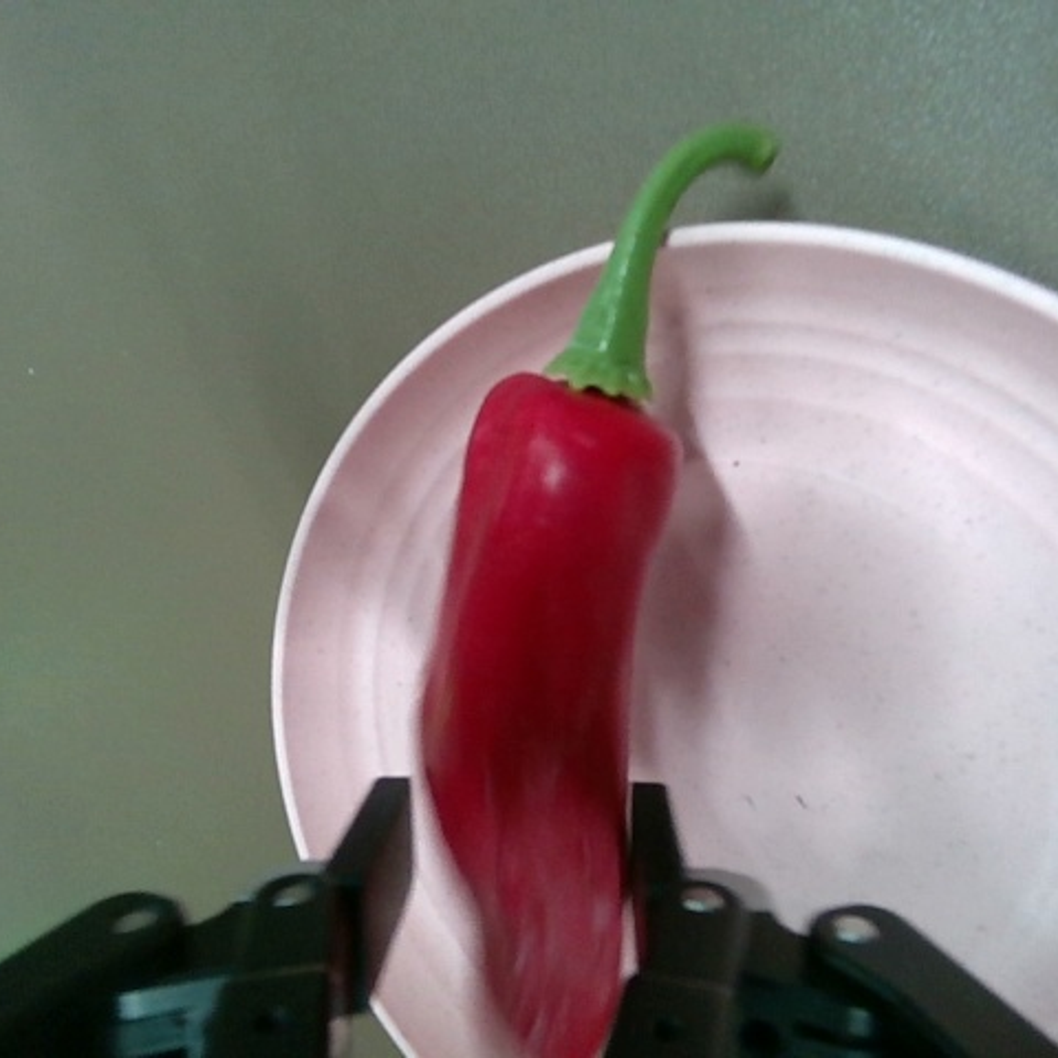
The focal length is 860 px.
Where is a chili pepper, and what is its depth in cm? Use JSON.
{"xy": [545, 728], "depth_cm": 11.7}
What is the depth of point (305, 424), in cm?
21.0
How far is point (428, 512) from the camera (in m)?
0.183
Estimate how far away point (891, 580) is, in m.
0.152
